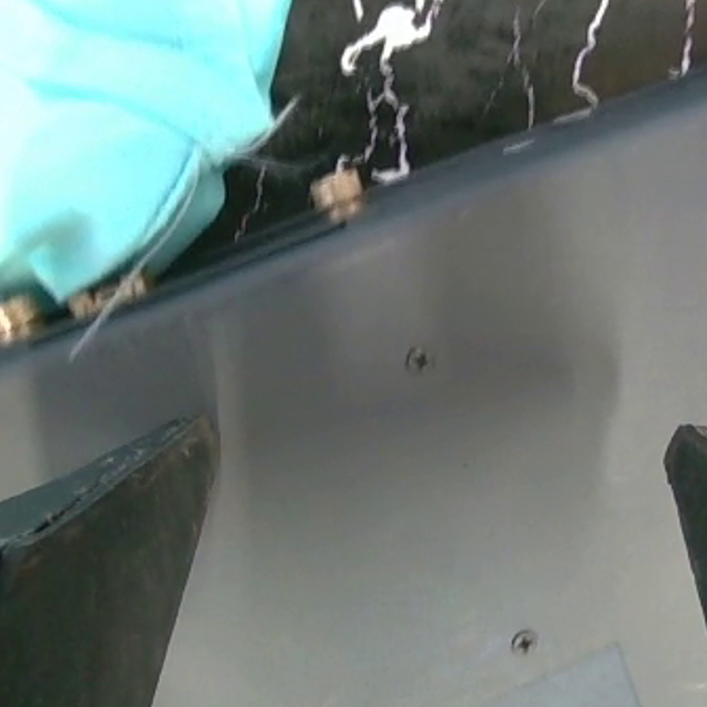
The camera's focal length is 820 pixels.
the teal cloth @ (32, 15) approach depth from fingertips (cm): 6
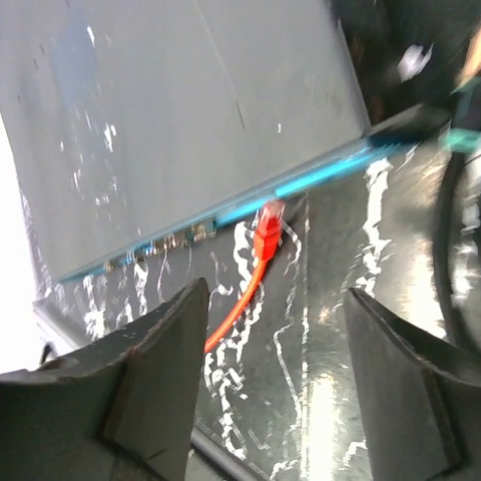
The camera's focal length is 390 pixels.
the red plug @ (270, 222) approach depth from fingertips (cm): 8
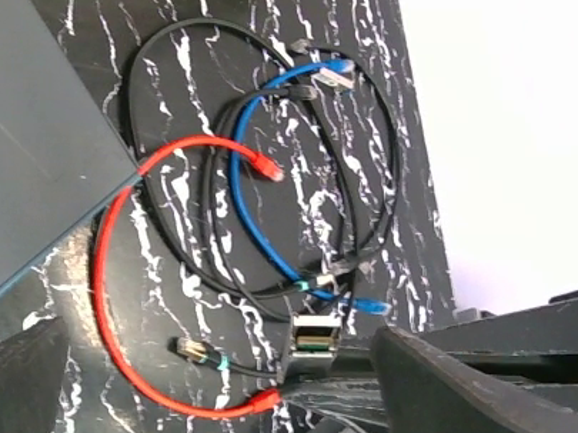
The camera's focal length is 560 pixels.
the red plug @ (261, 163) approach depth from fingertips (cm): 30
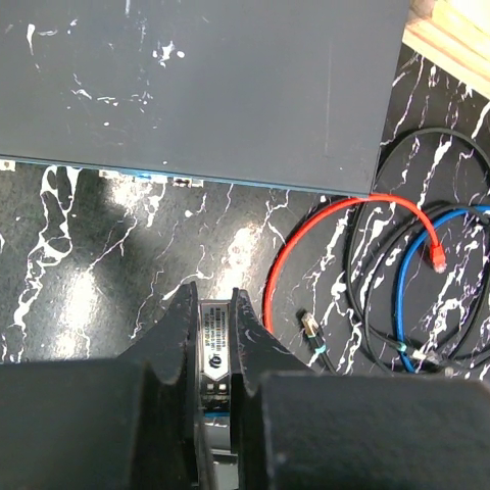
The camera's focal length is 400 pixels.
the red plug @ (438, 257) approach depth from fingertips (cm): 20
